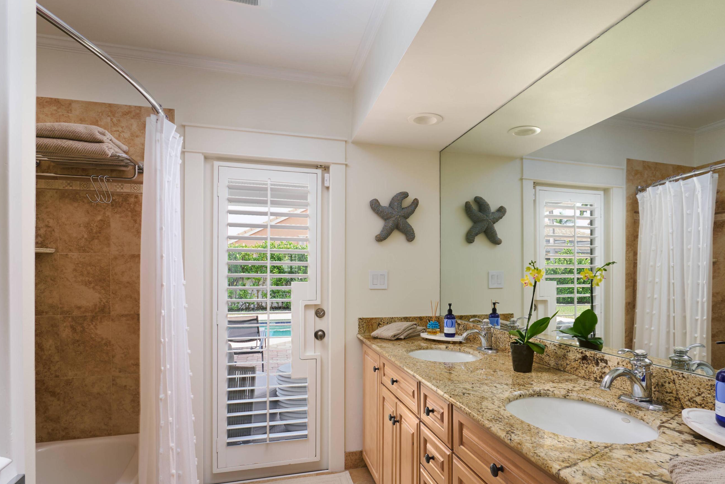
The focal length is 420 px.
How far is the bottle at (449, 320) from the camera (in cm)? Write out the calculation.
Edges: (449, 303), (449, 337)
True size ~ 19.6 cm
Size in pixels = 337 - 303 = 34 px
Distance = focal length * true size / size in pixels = 420 * 19.6 / 34 = 242.1 cm
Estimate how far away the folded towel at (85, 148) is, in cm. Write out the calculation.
Edges: (36, 146), (121, 150)
True size ~ 43.9 cm
Size in pixels = sqrt((121 - 36)**2 + (150 - 146)**2) = 85 px
Distance = focal length * true size / size in pixels = 420 * 43.9 / 85 = 216.9 cm
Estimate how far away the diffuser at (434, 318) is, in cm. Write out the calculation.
Edges: (433, 302), (433, 334)
True size ~ 19.5 cm
Size in pixels = 334 - 302 = 32 px
Distance = focal length * true size / size in pixels = 420 * 19.5 / 32 = 255.9 cm
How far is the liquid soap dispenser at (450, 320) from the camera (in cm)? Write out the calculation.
Edges: (449, 303), (449, 337)
True size ~ 19.6 cm
Size in pixels = 337 - 303 = 34 px
Distance = focal length * true size / size in pixels = 420 * 19.6 / 34 = 242.1 cm
